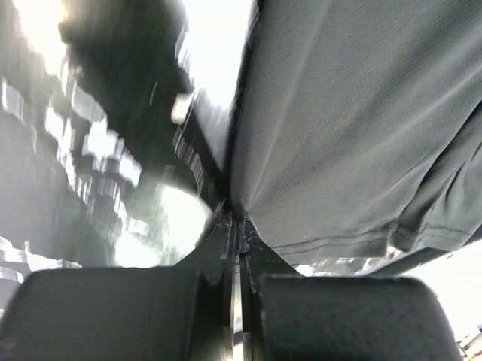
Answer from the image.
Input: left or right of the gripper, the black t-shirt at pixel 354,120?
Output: right
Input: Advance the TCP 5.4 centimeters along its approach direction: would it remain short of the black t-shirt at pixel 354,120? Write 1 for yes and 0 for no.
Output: 0
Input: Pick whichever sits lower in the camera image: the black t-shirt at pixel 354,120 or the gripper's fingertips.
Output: the gripper's fingertips
